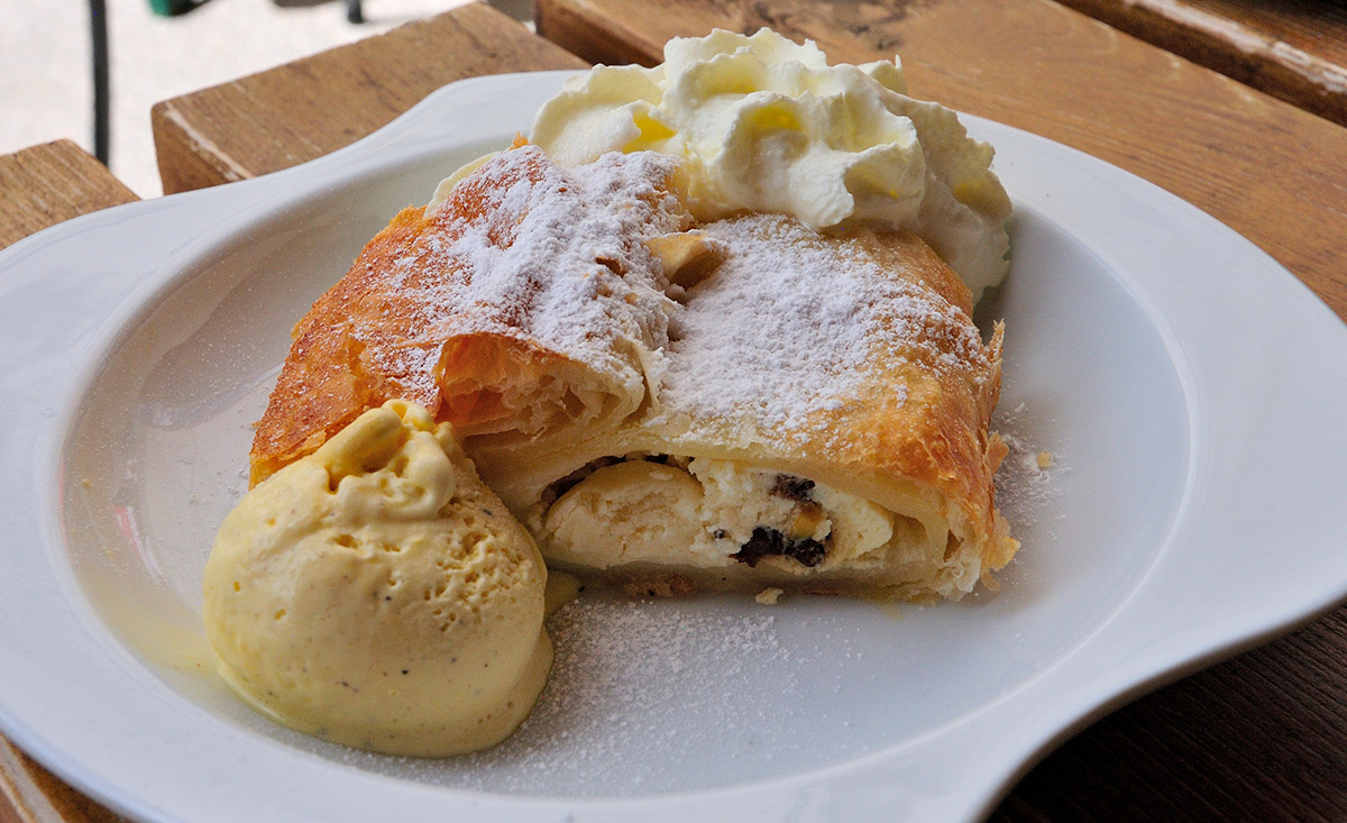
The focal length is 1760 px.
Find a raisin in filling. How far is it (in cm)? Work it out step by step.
Pixel: (779, 548)
Opposite edges: (730, 555), (826, 550)
Size in pixels = √((826 - 730)² + (555 - 550)²) = 96 px
Physical size ≈ 1.6 cm
Depth = focal length × physical size / size in pixels = 1760 × 1.6 / 96 = 29.3 cm
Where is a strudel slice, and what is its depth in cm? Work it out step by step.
Pixel: (672, 383)
Opposite edges: (328, 296), (996, 464)
Size in pixels = √((996 - 328)² + (464 - 296)²) = 689 px
Physical size ≈ 11.2 cm
Depth = focal length × physical size / size in pixels = 1760 × 11.2 / 689 = 28.6 cm
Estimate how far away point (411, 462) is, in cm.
26.1
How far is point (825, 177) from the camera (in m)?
0.308
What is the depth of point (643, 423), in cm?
27.9
